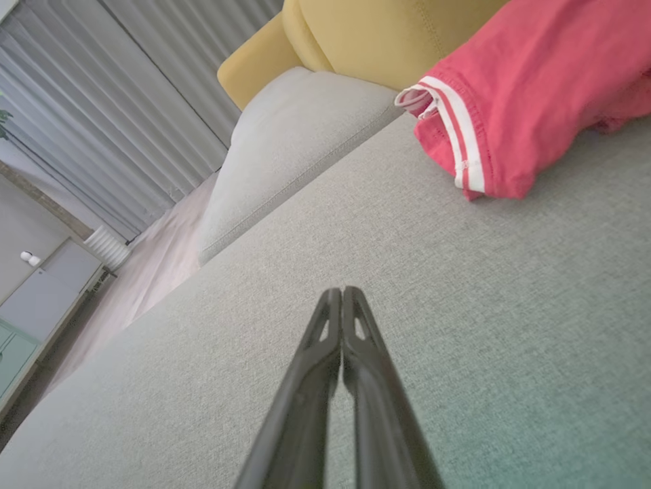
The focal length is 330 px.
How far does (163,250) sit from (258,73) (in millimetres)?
1578

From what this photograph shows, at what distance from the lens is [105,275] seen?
3.366 m

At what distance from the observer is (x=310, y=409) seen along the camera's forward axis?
0.211 feet

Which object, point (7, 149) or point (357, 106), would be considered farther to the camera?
point (7, 149)

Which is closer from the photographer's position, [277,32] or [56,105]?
[277,32]

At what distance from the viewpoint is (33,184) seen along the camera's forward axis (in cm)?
325.3

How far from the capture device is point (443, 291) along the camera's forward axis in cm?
18.7

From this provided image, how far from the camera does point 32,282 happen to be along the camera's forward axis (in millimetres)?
2359

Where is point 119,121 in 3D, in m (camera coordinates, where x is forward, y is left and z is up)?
(3.532, 2.096, 1.247)

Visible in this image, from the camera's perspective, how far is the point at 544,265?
16.4 cm

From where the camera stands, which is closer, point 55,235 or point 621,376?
point 621,376

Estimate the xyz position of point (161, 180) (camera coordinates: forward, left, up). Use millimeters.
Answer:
(3876, 1838, 714)

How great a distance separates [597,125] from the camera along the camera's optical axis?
0.197 metres

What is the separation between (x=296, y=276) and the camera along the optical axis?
0.282m

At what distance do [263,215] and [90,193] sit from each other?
13.039 ft

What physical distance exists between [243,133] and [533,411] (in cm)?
144.5

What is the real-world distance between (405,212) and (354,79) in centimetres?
78.1
